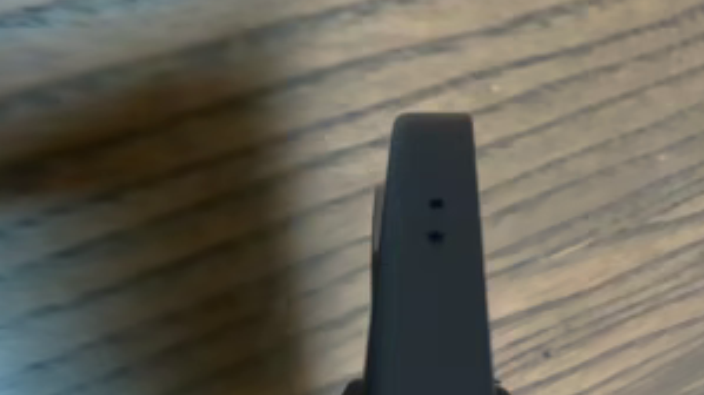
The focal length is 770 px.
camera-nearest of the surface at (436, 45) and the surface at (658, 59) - the surface at (436, 45)
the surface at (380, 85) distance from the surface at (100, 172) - 4.2 cm
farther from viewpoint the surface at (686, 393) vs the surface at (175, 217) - the surface at (686, 393)
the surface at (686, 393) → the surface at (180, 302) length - 17.0 cm
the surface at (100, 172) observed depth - 10.1 cm
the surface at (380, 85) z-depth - 11.7 cm
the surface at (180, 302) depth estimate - 11.5 cm
